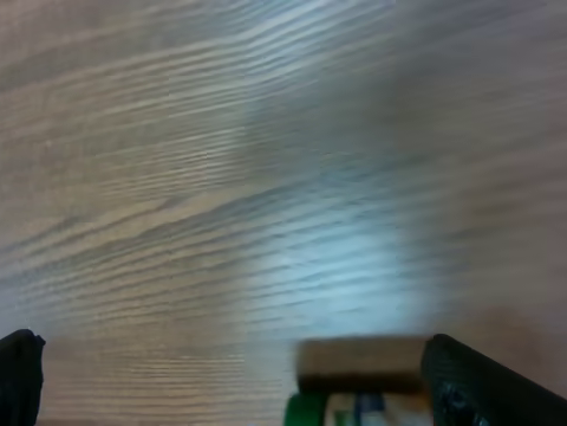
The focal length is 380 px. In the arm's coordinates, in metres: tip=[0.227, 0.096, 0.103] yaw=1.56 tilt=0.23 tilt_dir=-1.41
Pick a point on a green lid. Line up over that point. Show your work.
Green lid: pixel (306, 406)
Spot straight below the gripper: (292, 180)
Error right in the picture ≈ 0.021 m
Error up in the picture ≈ -0.141 m
Picture right, in the arm's axes = (cos(yaw), sin(yaw)) = (cos(1.56), sin(1.56)) = (0.011, 1.000)
Picture up, in the arm's axes = (-sin(yaw), cos(yaw)) = (-1.000, 0.011)
Move = error right · picture right + error up · picture up = 0.021 · (0.011, 1.000) + (-0.141) · (-1.000, 0.011) = (0.141, 0.019) m
Goal = tip + move = (0.227, 0.096) + (0.141, 0.019) = (0.368, 0.115) m
Distance to move = √(0.141² + 0.019²) = 0.142 m
Lined up already (within 0.02 m)? 0.142 ≥ 0.02, so no
